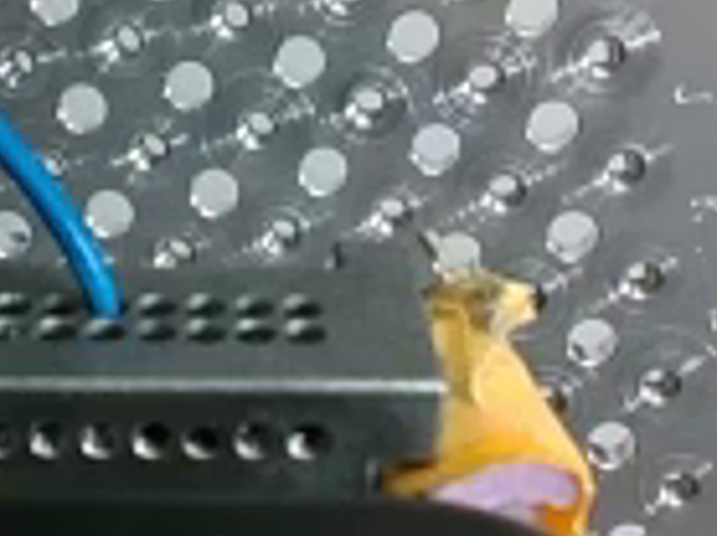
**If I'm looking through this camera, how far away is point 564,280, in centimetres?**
28.2cm

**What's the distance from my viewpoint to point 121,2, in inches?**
10.6in

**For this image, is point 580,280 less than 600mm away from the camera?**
yes

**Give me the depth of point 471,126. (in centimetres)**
27.4cm

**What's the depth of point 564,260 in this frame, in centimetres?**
28.0cm

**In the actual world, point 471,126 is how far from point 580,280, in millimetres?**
34mm

